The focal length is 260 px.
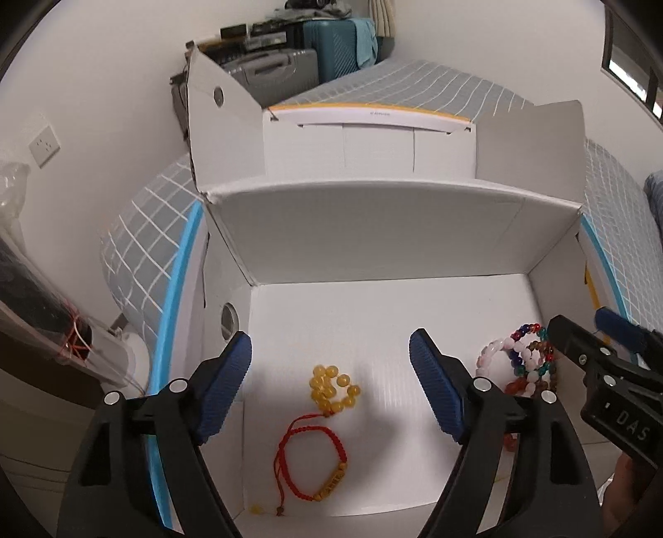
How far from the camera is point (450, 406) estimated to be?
6.6cm

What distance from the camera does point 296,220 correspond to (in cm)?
17.3

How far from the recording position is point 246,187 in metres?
0.147

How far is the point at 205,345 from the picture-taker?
13.9cm

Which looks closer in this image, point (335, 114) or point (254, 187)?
point (254, 187)

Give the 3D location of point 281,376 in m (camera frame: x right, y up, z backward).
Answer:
(-0.041, -0.089, -0.201)

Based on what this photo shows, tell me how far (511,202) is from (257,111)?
0.320 m

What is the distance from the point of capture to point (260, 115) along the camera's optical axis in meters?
0.304

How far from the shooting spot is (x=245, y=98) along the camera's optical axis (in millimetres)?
234

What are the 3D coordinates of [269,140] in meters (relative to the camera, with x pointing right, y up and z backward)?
(-0.089, 0.193, -0.333)

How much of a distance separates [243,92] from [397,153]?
9.25 inches

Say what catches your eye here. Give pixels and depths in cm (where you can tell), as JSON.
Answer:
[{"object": "red cord bracelet", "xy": [311, 464]}, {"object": "white cardboard box", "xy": [373, 232], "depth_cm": 18.6}]

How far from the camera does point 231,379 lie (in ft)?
0.280

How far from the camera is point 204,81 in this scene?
0.136 metres

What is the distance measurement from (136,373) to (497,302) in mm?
1031

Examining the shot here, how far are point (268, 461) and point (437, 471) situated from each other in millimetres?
142

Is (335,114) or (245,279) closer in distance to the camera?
(245,279)

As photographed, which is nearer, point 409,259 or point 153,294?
point 409,259
